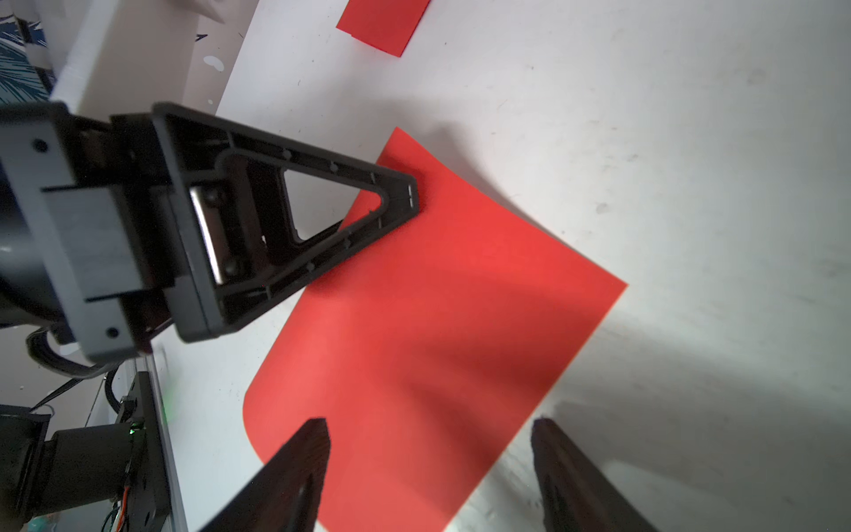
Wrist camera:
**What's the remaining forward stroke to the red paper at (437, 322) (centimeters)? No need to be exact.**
4 centimeters in the pointing direction.

